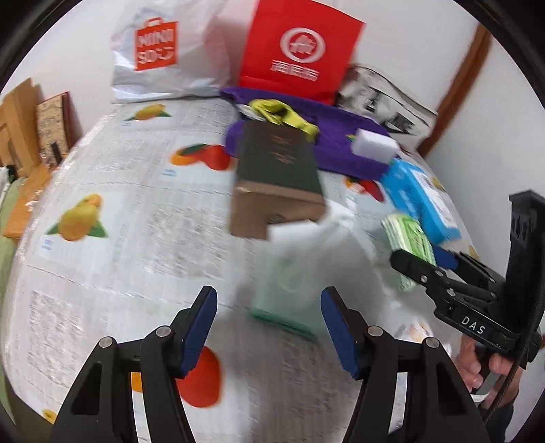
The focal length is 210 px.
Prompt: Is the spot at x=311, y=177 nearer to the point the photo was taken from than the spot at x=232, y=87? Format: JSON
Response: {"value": true}

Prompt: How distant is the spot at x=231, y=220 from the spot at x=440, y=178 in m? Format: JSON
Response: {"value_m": 0.822}

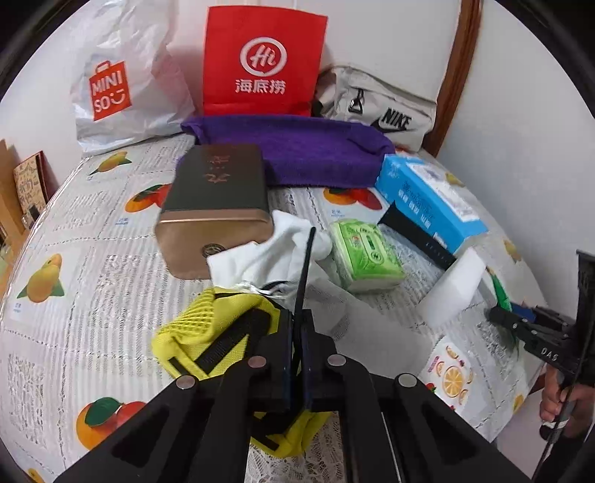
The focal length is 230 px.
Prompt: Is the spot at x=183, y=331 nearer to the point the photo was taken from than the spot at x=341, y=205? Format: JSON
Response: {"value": true}

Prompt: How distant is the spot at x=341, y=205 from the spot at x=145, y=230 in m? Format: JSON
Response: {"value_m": 0.220}

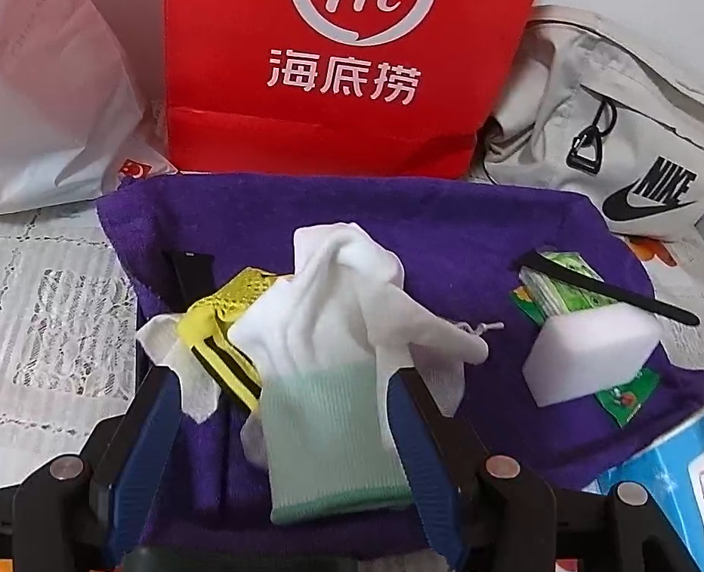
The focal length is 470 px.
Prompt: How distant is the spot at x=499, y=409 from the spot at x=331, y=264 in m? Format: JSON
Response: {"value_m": 0.139}

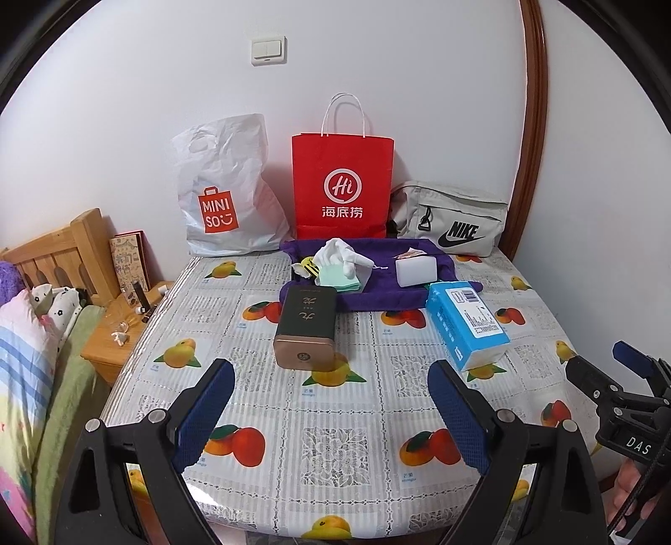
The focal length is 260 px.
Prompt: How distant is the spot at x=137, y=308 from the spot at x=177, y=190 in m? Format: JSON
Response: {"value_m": 0.413}

